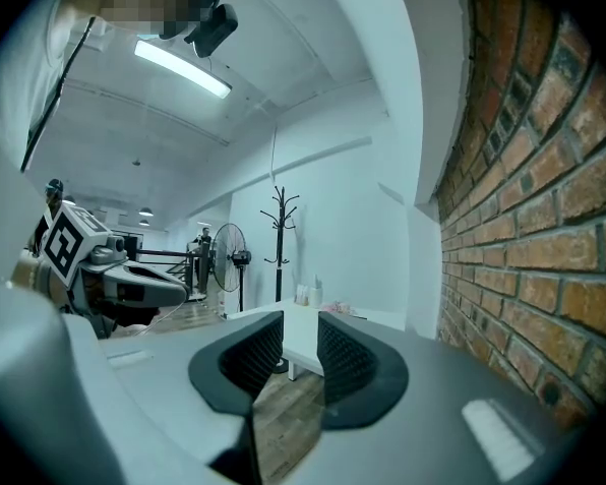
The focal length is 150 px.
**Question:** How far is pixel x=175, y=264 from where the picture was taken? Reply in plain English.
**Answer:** I'd estimate 325.4 cm.

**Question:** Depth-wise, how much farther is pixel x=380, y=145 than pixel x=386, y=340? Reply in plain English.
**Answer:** Approximately 90.9 cm.

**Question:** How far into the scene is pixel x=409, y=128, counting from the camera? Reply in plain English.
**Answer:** About 43.7 cm.

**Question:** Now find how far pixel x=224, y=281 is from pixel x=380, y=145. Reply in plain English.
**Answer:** Around 268.2 cm.

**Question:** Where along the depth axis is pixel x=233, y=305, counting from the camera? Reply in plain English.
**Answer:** Around 204.2 cm.

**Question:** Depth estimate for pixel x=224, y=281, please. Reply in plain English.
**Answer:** Around 230.7 cm.

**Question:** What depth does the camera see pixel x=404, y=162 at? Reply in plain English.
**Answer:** Its depth is about 83.7 cm.

